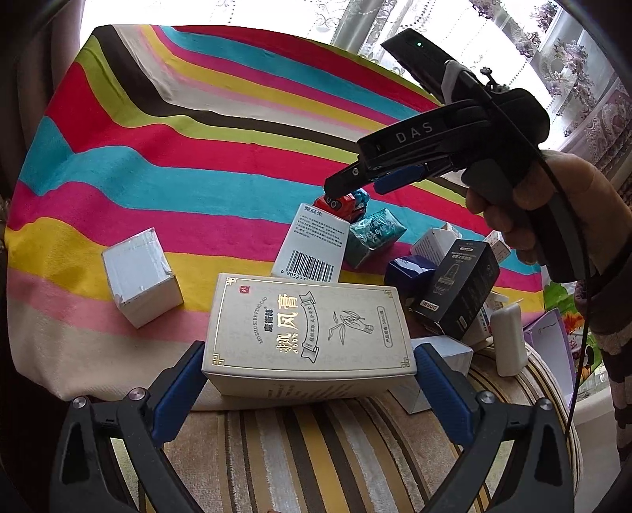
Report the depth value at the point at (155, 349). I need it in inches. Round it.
about 5 inches

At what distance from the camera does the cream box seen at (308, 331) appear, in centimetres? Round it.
about 10 centimetres

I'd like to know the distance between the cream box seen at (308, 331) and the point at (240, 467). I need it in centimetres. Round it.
about 8 centimetres

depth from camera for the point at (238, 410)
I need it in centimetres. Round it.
about 12 centimetres

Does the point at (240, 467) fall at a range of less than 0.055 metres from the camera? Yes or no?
no

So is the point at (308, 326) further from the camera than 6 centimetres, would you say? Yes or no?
yes

